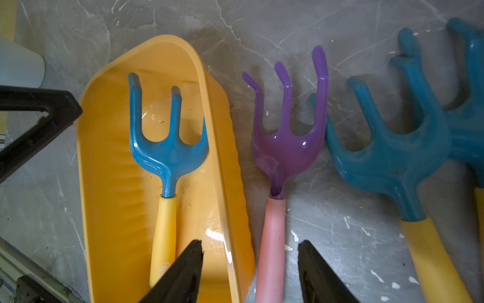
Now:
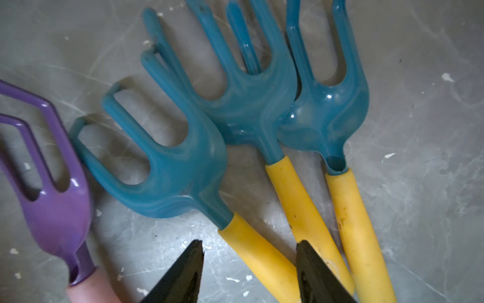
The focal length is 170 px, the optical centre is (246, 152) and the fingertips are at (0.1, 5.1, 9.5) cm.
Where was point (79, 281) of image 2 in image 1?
[277, 198]
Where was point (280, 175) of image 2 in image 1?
out of view
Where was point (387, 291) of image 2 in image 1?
out of view
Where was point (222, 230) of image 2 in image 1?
[408, 223]
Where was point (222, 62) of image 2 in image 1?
[468, 81]
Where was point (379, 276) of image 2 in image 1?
out of view
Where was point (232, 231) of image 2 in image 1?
[417, 229]
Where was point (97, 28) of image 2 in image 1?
[357, 37]
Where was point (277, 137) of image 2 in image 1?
out of view
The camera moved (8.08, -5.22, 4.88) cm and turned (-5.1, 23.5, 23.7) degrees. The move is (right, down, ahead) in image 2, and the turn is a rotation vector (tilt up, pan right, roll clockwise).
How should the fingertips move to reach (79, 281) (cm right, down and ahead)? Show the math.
Same point in image 1: (277, 198)
Lens distortion: small
Corrected for the turn = (277, 198) rotated by (5.1, -23.5, -23.7) degrees = (221, 180)
Shift in x = 221 − 79 = 142 px
Pixels from centre = 221 − 246 = -25 px
Depth = (focal length × move right − pixels from centre × move ahead) ÷ shift = (170 × 8.08 − (-25) × 4.88) ÷ 142 = (1373.6 − (-122)) ÷ 142 = 1495.6 ÷ 142 = 10.5 cm
Right of the camera ≈ -10.3 cm
Down from the camera ≈ 7.4 cm
From the fingertips = (right, down, depth) − fingertips = (-10.3, 7.4, 10.5) − (0.1, 5.1, 9.5) = (-10.4, 2.3, 1.0) cm
Would the fingertips close on that exact spot? no
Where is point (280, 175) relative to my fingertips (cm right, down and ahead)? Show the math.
Same point in image 1: out of view, so can't triangulate
Depth ≈ 11.4 cm
Right of the camera = (x − centre x) × depth ÷ focal length = (280 − 246) × 11.4 ÷ 170 = 2.3 cm
Down from the camera = (y − centre y) × depth ÷ focal length = (175 − 152) × 11.4 ÷ 170 = 1.5 cm
From the fingertips = (right, down, depth) − fingertips = (2.3, 1.5, 11.4) − (0.1, 5.1, 9.5) = (2.2, -3.6, 1.9) cm
Would the fingertips close on that exact spot? no
